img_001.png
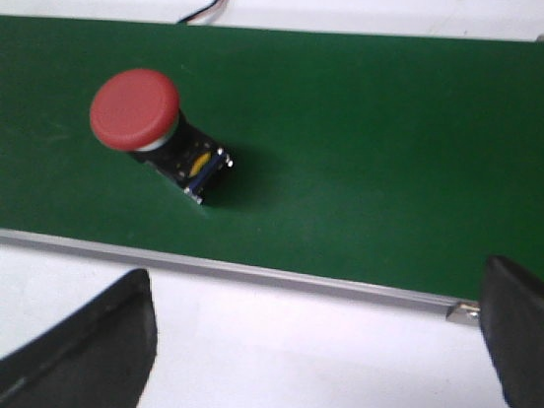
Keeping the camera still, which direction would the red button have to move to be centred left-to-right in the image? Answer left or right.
right
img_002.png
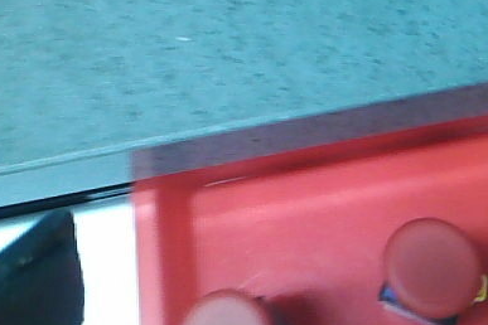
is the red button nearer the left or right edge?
right
